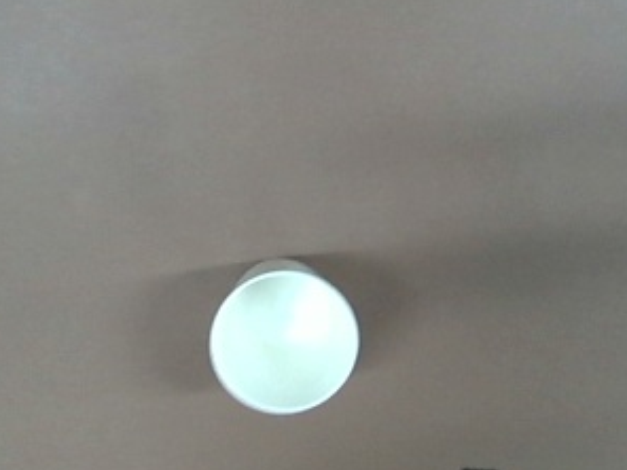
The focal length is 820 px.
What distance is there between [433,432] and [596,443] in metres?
0.108

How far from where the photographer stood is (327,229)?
0.509 m

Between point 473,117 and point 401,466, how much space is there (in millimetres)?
228

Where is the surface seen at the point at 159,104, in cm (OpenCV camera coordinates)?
(-9.2, -7.8, 48.7)

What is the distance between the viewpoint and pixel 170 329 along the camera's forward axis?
1.680 ft

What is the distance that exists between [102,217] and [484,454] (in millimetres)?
287

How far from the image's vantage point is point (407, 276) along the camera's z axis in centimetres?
51.9

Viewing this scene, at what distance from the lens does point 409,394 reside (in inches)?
20.96

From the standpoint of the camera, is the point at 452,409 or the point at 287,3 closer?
the point at 287,3

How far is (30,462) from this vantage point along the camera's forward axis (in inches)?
20.47

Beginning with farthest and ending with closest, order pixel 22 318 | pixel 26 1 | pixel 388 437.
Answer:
pixel 388 437
pixel 22 318
pixel 26 1

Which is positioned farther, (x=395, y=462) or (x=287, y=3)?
(x=395, y=462)

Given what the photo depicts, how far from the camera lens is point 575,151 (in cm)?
51.3

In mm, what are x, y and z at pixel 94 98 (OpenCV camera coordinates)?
(-132, -82, 483)

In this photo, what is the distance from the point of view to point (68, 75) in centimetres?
48.0

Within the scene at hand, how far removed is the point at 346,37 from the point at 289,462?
27.1 centimetres

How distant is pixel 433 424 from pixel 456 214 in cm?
13.7

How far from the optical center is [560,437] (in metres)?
0.545

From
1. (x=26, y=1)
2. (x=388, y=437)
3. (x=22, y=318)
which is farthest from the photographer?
(x=388, y=437)

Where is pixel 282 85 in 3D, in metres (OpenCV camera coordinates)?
(-0.019, -0.090, 0.492)

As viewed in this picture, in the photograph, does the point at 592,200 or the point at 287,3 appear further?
the point at 592,200

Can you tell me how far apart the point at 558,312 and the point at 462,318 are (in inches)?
2.40

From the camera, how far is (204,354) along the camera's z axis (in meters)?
0.517
